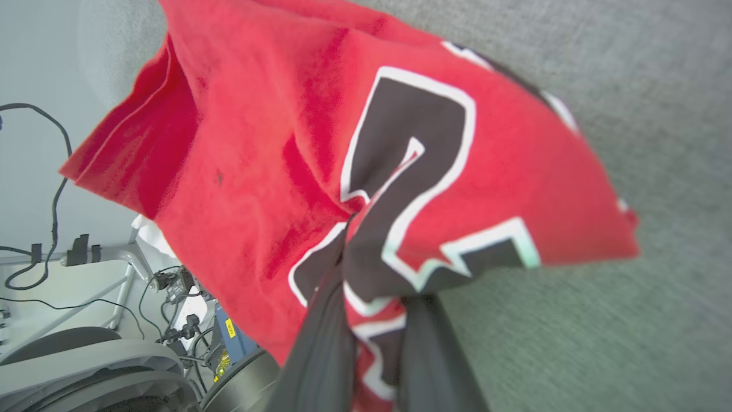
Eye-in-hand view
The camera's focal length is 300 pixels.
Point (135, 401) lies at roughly 247 millimeters from the camera.
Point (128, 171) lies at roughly 169 millimeters from the camera.
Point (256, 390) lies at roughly 340 millimeters from the camera.
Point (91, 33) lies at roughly 314 millimeters from the camera.
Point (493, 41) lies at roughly 97 millimeters from the camera.
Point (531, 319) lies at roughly 98 millimeters from the camera.
